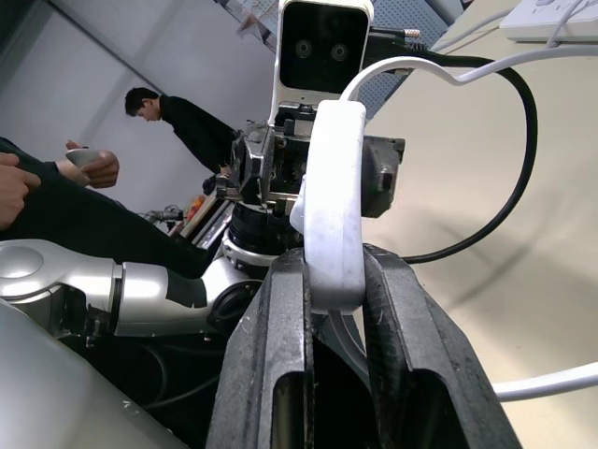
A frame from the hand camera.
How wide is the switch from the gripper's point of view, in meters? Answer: 0.013
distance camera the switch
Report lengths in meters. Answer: 0.088
